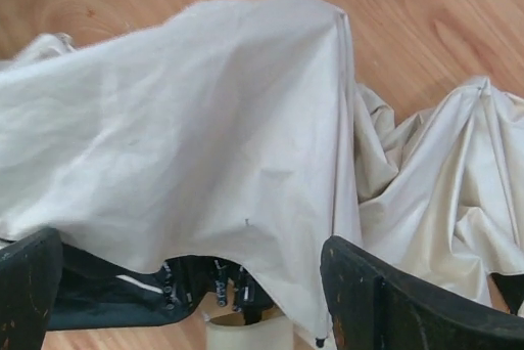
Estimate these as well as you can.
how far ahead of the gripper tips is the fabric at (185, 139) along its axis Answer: The fabric at (185, 139) is 0.03 metres ahead.
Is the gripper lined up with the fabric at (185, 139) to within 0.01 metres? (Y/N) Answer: N
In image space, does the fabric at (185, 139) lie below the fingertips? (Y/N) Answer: N.
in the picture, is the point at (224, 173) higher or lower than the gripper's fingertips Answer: The point at (224, 173) is higher in the picture.
